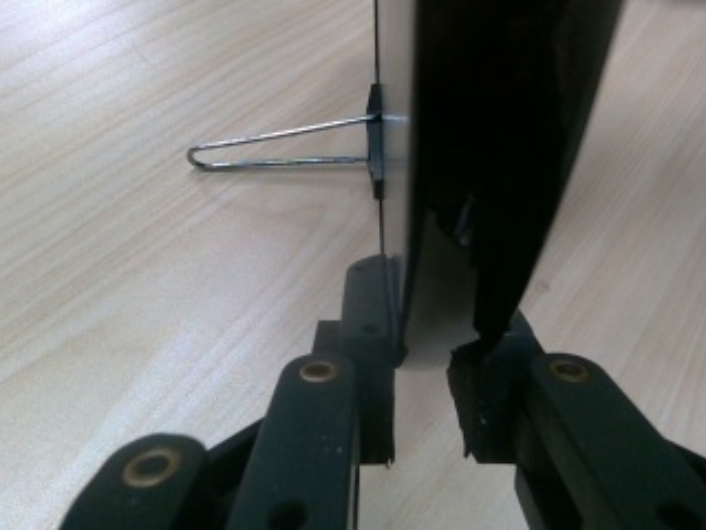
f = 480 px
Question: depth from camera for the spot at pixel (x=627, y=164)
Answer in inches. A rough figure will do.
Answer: Around 9 inches

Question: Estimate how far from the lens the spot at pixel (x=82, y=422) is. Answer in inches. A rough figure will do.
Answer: Around 6 inches

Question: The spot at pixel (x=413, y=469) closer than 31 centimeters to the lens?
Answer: Yes

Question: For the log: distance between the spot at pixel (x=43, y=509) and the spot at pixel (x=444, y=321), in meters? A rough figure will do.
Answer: Around 0.13 meters

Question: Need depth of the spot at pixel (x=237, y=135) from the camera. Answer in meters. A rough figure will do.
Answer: Around 0.20 meters

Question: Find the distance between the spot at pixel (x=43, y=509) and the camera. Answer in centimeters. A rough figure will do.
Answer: Around 14 centimeters

